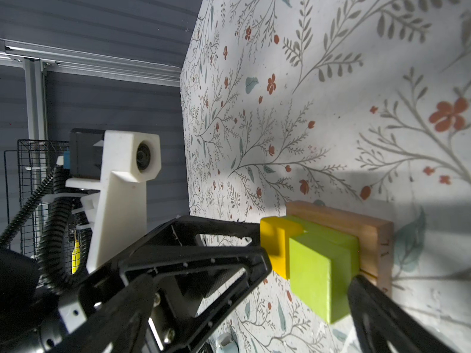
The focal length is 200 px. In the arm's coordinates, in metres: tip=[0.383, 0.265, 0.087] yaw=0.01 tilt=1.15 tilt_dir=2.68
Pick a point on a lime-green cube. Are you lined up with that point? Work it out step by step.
Lime-green cube: pixel (310, 276)
Spot straight below the gripper: (299, 270)
Error right in the image ≈ 0.009 m
Error up in the image ≈ 0.001 m
Image right, in the arm's axes = (cos(yaw), sin(yaw)) = (cos(0.01), sin(0.01)) = (1.000, 0.010)
Image up, in the arm's axes = (-sin(yaw), cos(yaw)) = (-0.010, 1.000)
Move = error right × image right + error up × image up = 0.009 × (1.000, 0.010) + 0.001 × (-0.010, 1.000) = (0.009, 0.001) m
New position = tip + move = (0.383, 0.265) + (0.009, 0.001) = (0.392, 0.266) m
Length of the move = √(0.009² + 0.001²) = 0.009 m
Lined up (within 0.02 m)? 0.009 < 0.02, so yes
